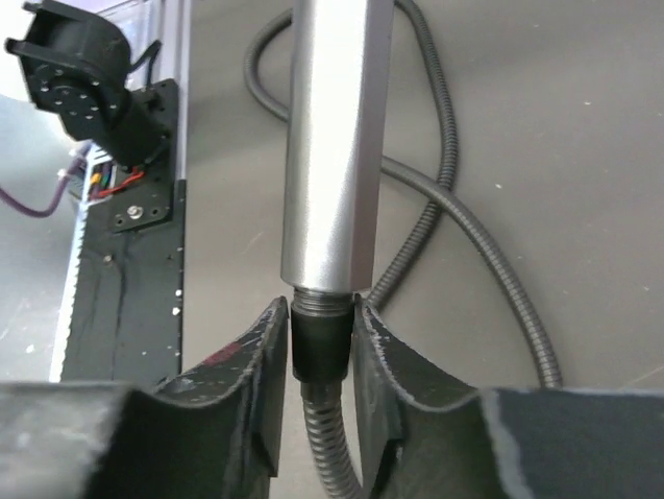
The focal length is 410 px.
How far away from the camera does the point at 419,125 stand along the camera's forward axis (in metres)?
0.373

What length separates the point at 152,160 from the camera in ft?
1.409

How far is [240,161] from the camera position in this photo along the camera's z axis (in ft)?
1.366

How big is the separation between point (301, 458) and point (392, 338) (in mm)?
220

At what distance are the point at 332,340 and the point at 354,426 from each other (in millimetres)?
181

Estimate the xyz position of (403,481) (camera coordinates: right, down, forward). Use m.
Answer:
(0.011, 0.037, 0.064)

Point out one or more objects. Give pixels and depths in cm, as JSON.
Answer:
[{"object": "dark hose fitting", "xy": [319, 345], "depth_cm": 13.0}, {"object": "silver handle", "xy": [333, 136], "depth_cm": 12.2}]

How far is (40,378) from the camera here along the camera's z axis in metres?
0.367

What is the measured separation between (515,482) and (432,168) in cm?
33.9

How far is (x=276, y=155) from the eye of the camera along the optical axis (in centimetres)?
40.6

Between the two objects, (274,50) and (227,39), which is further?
(227,39)

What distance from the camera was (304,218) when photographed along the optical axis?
4.92 inches

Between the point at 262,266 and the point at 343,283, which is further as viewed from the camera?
the point at 262,266

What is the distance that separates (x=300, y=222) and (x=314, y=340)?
37 mm

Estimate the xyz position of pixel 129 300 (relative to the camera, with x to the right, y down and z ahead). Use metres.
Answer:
(-0.188, 0.047, 0.376)

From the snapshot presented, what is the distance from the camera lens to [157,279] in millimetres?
379

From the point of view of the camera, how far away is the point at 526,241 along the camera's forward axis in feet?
0.997

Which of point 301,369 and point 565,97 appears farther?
point 565,97
